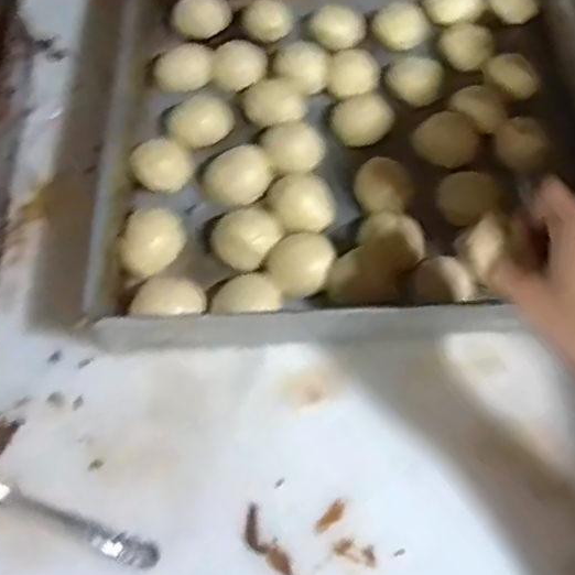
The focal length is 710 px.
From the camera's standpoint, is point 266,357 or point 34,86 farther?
point 34,86

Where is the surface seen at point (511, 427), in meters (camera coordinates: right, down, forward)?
(0.161, 0.098, 0.515)

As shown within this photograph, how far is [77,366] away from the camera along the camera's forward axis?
0.560 m

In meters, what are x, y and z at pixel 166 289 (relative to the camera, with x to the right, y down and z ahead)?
(-0.091, -0.002, 0.564)

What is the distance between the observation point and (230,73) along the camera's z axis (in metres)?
0.659

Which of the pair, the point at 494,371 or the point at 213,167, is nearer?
the point at 494,371

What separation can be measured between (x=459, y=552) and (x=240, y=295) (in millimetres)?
235

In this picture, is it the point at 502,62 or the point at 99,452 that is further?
the point at 502,62

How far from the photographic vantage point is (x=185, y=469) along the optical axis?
0.526 meters

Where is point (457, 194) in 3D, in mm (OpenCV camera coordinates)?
(144, -79, 586)

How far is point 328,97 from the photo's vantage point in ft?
2.126

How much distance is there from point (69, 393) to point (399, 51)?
1.401 feet

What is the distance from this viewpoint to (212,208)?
0.618m

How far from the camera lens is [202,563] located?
0.497 meters

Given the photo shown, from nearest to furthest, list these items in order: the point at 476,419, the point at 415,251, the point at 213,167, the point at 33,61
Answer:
1. the point at 476,419
2. the point at 415,251
3. the point at 213,167
4. the point at 33,61

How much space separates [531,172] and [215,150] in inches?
10.97

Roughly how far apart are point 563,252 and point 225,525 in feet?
0.934

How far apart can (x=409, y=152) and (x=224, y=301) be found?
213 millimetres

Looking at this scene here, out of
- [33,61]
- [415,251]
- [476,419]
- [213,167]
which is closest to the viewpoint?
[476,419]

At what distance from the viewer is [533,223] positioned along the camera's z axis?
0.406 m

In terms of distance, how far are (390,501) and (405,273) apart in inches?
6.39

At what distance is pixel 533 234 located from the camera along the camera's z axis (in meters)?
0.404

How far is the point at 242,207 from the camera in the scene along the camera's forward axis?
599 millimetres
